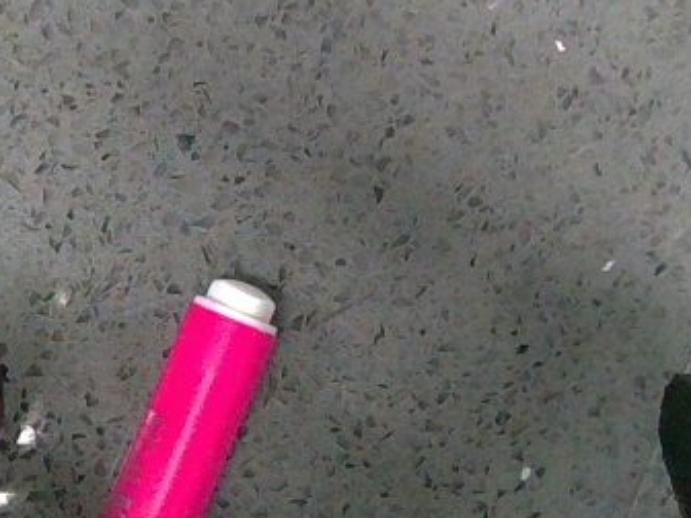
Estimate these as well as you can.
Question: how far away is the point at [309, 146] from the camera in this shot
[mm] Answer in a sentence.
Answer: The point at [309, 146] has a depth from the camera of 141 mm.

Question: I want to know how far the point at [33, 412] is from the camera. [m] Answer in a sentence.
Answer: Seen from the camera, the point at [33, 412] lies at a depth of 0.124 m.

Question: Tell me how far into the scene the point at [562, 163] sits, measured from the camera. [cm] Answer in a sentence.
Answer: The range from the camera to the point at [562, 163] is 15.7 cm.

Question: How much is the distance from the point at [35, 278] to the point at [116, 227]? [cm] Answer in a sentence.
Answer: Measured in 3D, the distance from the point at [35, 278] to the point at [116, 227] is 1.5 cm.

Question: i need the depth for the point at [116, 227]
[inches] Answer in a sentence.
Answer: The point at [116, 227] has a depth from the camera of 5.1 in.

